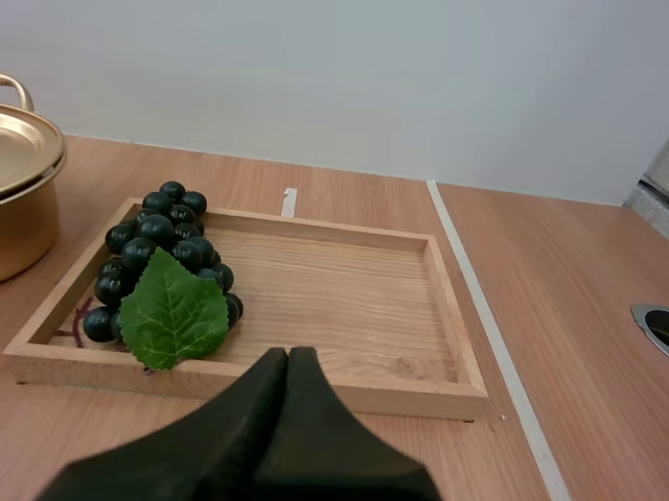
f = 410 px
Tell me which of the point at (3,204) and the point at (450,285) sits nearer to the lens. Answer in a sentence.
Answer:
In the comparison between the point at (3,204) and the point at (450,285), the closer to the camera is the point at (3,204).
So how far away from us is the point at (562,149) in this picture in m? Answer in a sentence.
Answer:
In this image, the depth of the point at (562,149) is roughly 0.470 metres.
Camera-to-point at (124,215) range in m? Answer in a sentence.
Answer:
The picture puts the point at (124,215) at a depth of 0.313 metres.
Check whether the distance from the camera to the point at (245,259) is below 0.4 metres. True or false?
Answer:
true
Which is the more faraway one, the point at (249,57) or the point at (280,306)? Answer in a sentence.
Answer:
Between the point at (249,57) and the point at (280,306), the one lying at greater depth is the point at (249,57).
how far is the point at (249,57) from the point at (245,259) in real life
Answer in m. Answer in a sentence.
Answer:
From the point at (245,259) to the point at (249,57) it is 0.221 metres.
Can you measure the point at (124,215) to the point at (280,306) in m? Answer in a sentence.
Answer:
The point at (124,215) and the point at (280,306) sit about 0.145 metres from each other.
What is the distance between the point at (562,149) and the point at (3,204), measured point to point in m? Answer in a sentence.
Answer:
The actual distance between the point at (562,149) and the point at (3,204) is close to 0.523 metres.
